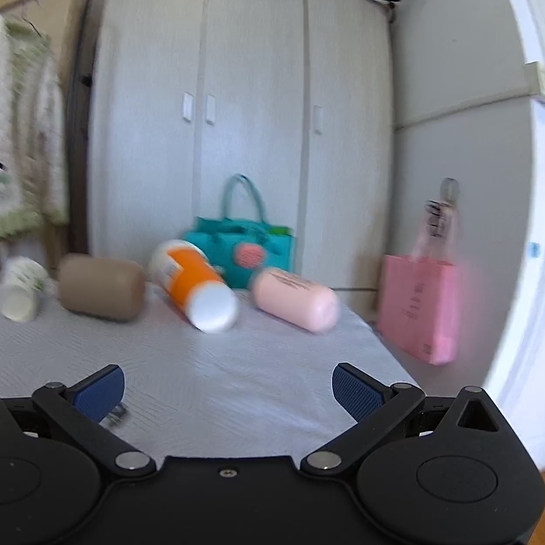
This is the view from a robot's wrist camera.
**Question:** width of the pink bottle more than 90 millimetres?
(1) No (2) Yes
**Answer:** 1

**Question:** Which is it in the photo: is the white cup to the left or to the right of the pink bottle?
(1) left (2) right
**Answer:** 1

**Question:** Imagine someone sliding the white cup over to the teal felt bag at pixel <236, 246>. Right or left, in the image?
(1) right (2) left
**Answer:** 1

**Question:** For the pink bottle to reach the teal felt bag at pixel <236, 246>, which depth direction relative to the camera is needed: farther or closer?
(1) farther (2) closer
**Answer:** 1

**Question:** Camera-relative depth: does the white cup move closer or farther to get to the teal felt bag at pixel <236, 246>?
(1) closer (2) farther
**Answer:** 2

